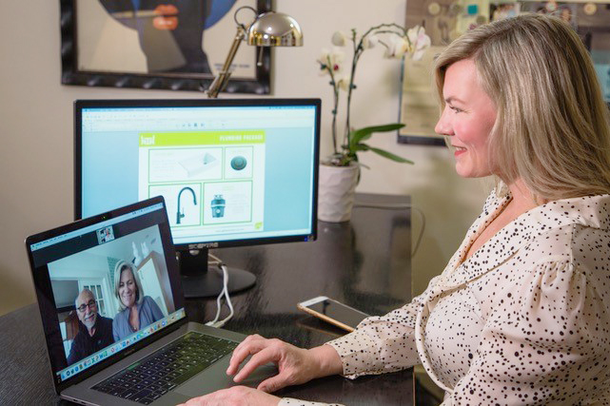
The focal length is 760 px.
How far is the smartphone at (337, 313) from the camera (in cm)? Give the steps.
Edges: (299, 302), (356, 328)
Real span across the view ≈ 12.5 cm
Span in the image = √((356 − 299)² + (328 − 302)²) = 63 px
Distance from the camera = focal length × real span ÷ span in the image = 760 × 12.5 ÷ 63 = 150.8 cm
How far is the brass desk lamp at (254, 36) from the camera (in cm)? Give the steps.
Edges: (205, 93), (303, 34)
Real span across the view ≈ 27.7 cm
Span in the image = √((303 − 205)² + (93 − 34)²) = 114 px
Distance from the camera = focal length × real span ÷ span in the image = 760 × 27.7 ÷ 114 = 184.7 cm
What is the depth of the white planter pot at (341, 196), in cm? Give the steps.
Edges: (338, 166), (338, 222)
Real span across the view ≈ 16.5 cm
Span in the image = 222 − 166 = 56 px
Distance from the camera = focal length × real span ÷ span in the image = 760 × 16.5 ÷ 56 = 223.9 cm
